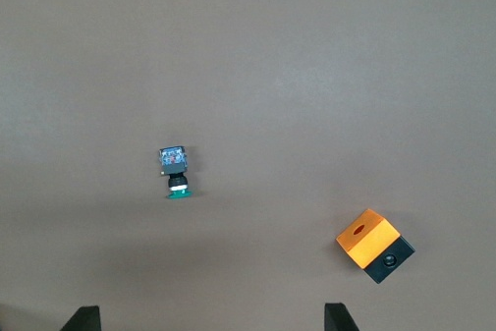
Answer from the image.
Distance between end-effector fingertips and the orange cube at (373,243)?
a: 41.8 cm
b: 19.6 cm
a

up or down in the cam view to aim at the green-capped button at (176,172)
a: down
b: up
b

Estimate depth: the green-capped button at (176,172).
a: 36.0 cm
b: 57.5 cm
b

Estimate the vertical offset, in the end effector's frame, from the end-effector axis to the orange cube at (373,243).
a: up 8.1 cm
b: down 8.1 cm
b

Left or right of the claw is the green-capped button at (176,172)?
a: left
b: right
a

